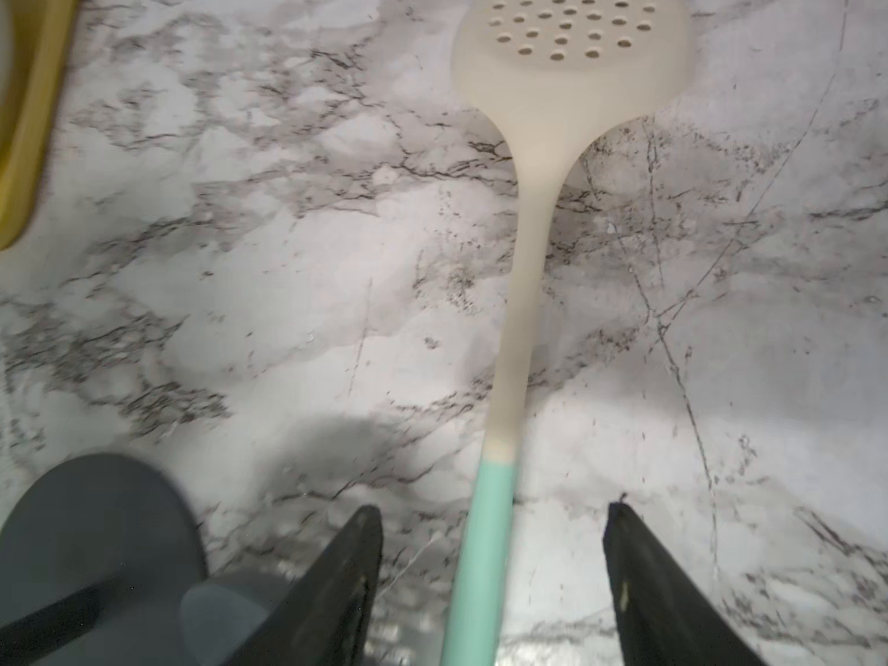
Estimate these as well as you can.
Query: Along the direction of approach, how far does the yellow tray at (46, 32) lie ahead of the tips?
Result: 0.23m in the pointing direction.
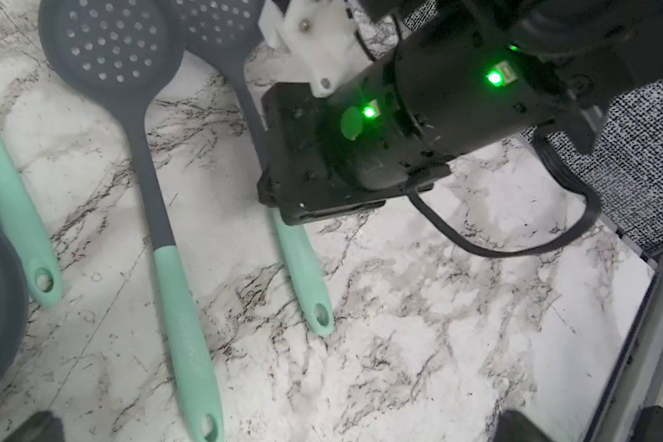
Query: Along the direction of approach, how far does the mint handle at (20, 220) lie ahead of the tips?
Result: 0.16m in the pointing direction.
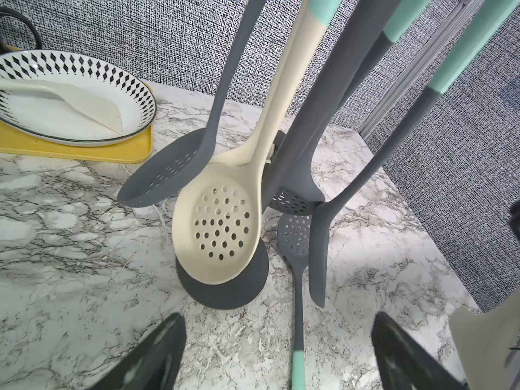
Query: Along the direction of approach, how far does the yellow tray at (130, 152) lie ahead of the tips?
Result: 0.28m in the pointing direction.
